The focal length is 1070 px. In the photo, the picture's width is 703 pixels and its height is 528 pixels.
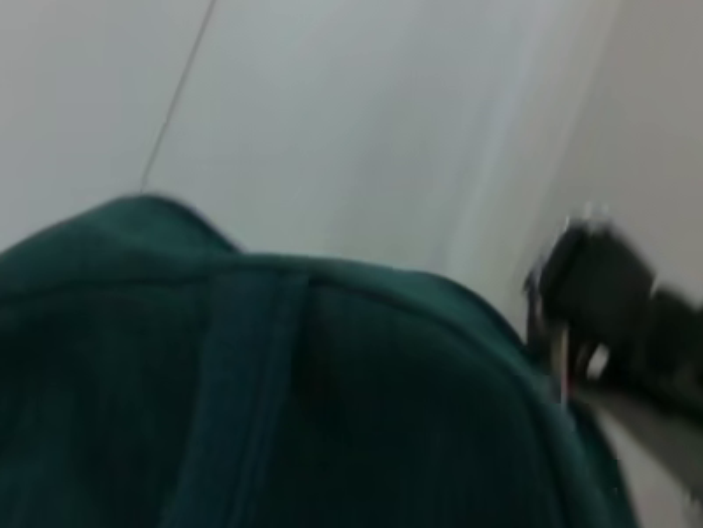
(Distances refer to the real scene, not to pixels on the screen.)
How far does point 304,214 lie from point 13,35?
1.250 ft

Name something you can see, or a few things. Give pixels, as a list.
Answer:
- blue bag [228,492]

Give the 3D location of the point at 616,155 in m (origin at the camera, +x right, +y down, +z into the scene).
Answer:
(0.359, -0.148, 1.496)

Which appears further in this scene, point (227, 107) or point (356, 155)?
point (356, 155)

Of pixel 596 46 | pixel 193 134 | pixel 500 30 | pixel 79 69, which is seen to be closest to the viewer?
pixel 79 69

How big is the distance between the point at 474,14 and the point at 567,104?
0.451 metres

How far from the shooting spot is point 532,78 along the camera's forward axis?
125.7 cm

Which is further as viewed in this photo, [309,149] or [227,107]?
[309,149]

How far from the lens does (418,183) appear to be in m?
1.047

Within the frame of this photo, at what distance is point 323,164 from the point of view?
85.3cm

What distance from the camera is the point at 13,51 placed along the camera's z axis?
1.660 feet

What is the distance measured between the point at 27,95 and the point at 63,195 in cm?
7.1

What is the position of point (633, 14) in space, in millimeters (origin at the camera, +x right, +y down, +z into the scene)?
(386, -343, 1518)

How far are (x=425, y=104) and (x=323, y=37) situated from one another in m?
0.229

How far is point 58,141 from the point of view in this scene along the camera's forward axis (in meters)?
0.558

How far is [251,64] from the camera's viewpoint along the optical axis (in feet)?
2.312

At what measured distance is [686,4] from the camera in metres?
1.505

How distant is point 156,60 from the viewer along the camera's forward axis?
0.611 meters
